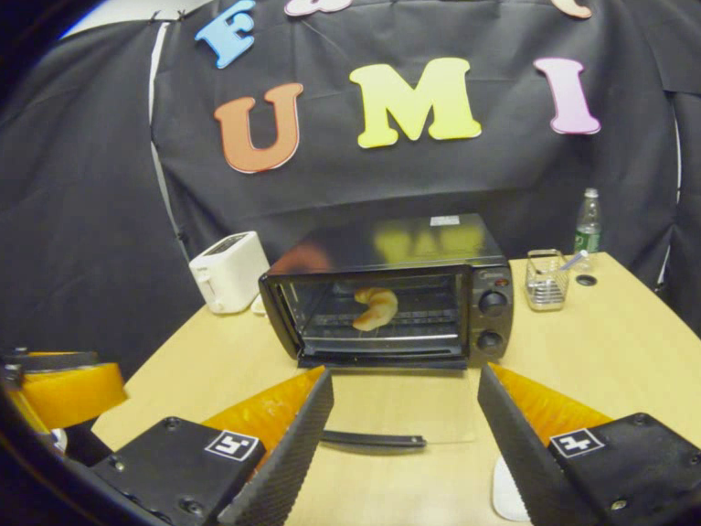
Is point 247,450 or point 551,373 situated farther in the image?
point 551,373

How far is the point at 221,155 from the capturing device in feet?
2.728

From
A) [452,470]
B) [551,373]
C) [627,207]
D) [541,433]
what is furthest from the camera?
[627,207]

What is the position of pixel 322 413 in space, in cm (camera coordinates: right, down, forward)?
(-1.7, 8.2, 12.4)

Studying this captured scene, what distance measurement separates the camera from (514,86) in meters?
0.597

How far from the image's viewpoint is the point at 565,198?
0.673 m

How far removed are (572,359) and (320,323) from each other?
0.432 meters

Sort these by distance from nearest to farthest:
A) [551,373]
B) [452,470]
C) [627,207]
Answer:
[452,470] → [551,373] → [627,207]

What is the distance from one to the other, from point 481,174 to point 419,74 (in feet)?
1.286

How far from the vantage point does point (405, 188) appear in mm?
801

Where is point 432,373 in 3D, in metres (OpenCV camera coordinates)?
(0.123, 0.198, 0.413)

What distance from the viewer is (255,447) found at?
2.82 inches

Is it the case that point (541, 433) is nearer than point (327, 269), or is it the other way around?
point (541, 433)

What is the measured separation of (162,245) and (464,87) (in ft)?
3.745

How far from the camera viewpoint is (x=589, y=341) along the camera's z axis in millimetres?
355

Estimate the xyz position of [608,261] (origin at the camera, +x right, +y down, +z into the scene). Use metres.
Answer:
(0.665, -0.004, 0.541)

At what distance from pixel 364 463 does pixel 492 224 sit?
755 millimetres

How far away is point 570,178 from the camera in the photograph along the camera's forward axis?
0.645 metres

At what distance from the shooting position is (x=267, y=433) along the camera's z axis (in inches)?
3.45

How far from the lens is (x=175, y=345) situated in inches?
24.00

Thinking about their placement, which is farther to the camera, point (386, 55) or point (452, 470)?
point (386, 55)

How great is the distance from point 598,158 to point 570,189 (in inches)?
6.30

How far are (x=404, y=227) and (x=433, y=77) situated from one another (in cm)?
57.1
